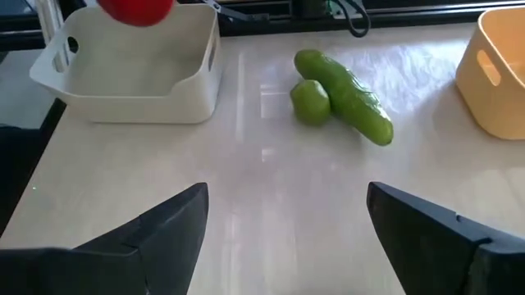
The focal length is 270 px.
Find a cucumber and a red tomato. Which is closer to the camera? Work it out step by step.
Cucumber: pixel (354, 102), depth ≈ 29.7 cm
Red tomato: pixel (137, 12), depth ≈ 22.5 cm
Comparison: 22.5 < 29.7
Answer: red tomato
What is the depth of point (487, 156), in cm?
29.5
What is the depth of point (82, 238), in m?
0.276
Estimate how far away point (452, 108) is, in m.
0.333
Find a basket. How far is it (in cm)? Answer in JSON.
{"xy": [141, 74], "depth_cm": 39.5}
